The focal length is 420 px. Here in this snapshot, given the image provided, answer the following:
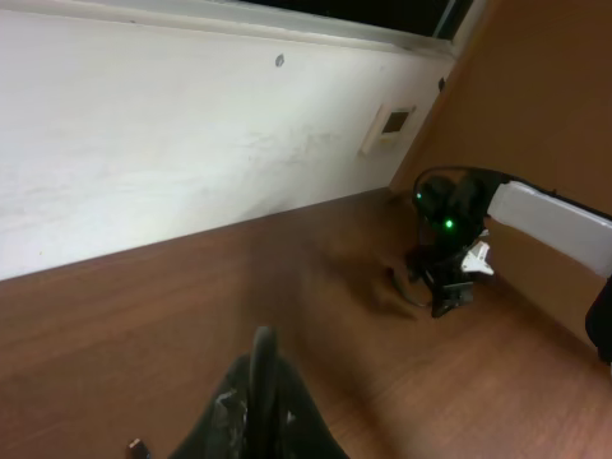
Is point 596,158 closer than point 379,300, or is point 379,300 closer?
point 379,300

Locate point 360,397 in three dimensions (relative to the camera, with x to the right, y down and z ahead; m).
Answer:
(0.079, 0.248, 0.620)

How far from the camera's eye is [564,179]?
0.92m

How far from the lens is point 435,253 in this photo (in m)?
0.72

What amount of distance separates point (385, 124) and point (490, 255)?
0.42 meters

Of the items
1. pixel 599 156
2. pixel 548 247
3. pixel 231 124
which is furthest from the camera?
pixel 548 247

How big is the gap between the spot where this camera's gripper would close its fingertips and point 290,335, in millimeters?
581

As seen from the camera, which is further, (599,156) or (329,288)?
(599,156)

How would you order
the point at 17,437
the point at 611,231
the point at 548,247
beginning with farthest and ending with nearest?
the point at 548,247 → the point at 611,231 → the point at 17,437

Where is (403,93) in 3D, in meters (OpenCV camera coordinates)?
(0.215, -0.303, 0.945)

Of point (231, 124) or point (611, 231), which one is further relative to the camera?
point (231, 124)

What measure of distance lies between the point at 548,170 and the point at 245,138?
0.67 meters

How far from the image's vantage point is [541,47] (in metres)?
0.90

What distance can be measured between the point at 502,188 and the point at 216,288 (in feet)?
1.50

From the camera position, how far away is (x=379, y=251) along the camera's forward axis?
37.07 inches

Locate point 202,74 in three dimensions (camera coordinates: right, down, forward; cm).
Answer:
(-14.2, -21.1, 55.4)

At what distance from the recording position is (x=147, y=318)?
58.6cm

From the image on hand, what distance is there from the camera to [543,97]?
91.7cm

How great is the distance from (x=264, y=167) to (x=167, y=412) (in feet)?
1.49

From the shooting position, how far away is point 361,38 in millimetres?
746

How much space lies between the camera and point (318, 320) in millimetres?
707

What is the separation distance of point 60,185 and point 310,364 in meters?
0.43

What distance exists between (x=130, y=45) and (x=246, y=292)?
410 millimetres

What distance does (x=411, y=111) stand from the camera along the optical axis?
1020 mm

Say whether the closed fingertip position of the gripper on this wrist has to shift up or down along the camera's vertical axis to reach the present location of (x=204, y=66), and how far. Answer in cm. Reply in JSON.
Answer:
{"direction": "up", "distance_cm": 25.4}

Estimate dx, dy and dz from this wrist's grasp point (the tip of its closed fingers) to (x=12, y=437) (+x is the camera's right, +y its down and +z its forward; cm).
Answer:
(-30.2, 18.8, 31.4)

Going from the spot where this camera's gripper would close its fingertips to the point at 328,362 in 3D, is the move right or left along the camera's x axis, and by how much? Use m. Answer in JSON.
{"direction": "right", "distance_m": 0.043}
